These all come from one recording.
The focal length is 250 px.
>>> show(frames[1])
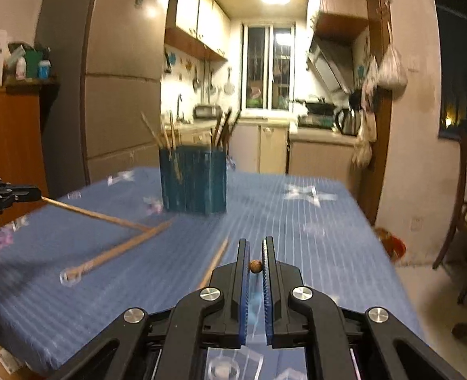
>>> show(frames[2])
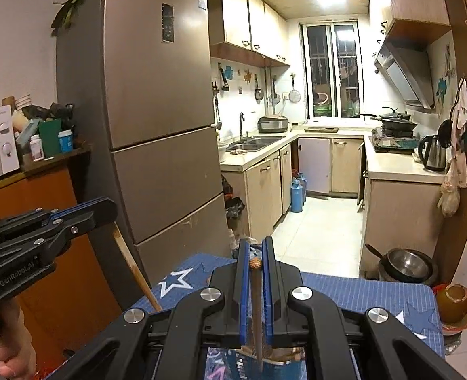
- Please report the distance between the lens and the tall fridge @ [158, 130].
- It's roughly 884 mm from the lens.
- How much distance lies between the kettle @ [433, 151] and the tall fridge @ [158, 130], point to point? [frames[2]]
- The distance is about 1485 mm.
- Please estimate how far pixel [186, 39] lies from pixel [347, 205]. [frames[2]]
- That's roughly 2442 mm.
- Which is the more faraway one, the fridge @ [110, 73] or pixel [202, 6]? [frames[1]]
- Pixel [202, 6] sits farther back.
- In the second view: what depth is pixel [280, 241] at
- I'd estimate 2163 mm.
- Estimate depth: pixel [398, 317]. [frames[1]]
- It's roughly 215 mm from the lens.
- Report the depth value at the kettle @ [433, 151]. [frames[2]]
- Approximately 1121 mm.
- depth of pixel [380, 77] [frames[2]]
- Maybe 2460 mm.
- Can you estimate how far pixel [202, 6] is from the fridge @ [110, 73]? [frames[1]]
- Somewhere around 1826 mm.
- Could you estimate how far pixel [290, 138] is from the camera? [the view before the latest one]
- About 1602 mm.
